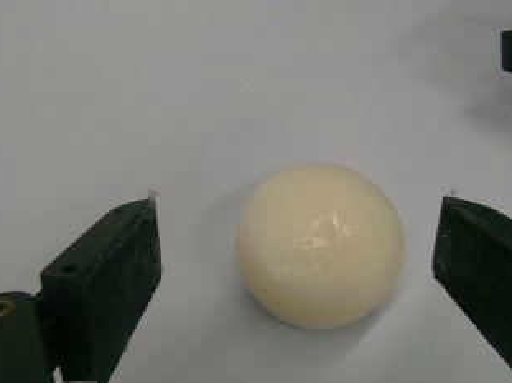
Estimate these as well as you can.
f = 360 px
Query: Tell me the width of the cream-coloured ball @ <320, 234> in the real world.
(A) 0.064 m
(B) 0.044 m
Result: (A)
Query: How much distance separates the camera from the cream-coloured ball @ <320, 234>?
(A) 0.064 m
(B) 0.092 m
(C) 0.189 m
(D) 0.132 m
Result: (D)
